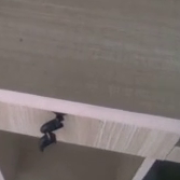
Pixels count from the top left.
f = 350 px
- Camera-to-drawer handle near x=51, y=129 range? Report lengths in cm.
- 40.7 centimetres.
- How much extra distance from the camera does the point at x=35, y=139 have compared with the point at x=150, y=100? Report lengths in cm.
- 59.1 centimetres.
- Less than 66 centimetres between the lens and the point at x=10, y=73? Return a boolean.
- True
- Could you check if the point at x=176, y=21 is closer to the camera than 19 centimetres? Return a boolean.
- False
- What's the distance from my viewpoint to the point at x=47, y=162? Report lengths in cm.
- 93.5 centimetres.
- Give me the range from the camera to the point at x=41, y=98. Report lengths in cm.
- 35.9 centimetres.
